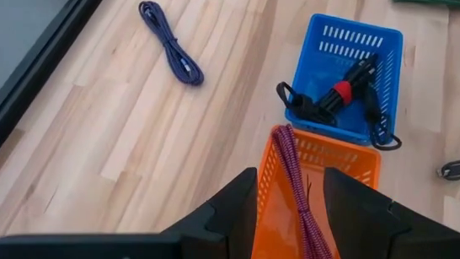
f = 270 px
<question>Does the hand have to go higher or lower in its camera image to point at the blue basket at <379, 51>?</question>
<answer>up</answer>
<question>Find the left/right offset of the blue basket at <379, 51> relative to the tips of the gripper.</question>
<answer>right by 13.6 centimeters</answer>
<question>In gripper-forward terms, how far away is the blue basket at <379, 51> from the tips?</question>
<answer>27.5 centimeters</answer>
